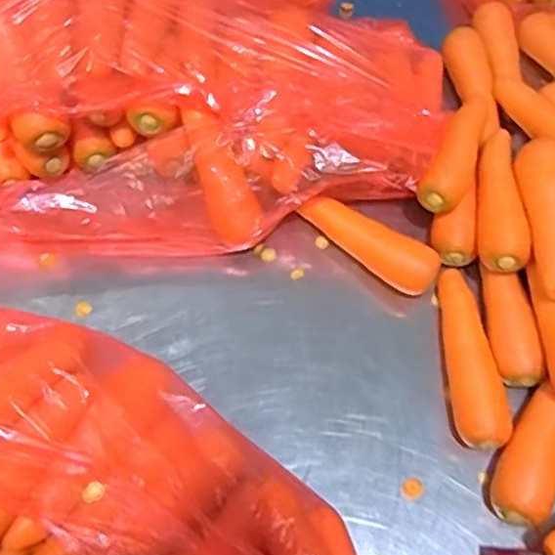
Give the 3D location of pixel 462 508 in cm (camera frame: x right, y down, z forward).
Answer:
(16.8, 20.9, 58.5)

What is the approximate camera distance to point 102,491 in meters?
0.478

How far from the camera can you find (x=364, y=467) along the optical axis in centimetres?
59.9

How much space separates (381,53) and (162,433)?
1.717 ft

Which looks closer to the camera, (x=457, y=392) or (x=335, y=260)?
(x=457, y=392)

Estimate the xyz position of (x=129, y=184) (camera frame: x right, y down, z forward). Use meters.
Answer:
(-0.153, -0.097, 0.660)

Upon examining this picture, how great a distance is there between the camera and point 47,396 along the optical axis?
51.3 centimetres

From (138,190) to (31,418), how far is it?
26.4 cm

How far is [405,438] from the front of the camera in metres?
0.615

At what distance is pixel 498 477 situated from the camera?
1.845ft

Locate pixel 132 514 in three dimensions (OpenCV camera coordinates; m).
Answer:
(-0.105, 0.172, 0.471)

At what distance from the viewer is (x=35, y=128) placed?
0.627m

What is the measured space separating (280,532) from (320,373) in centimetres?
18.7

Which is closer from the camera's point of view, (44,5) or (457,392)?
(457,392)

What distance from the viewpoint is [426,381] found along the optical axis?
2.134 ft

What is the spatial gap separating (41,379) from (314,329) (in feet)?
0.895

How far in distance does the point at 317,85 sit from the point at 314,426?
0.352m

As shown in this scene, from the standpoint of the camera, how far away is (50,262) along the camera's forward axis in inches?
27.56

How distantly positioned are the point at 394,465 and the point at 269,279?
0.229 m

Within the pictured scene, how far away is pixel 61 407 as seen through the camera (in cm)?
51.3
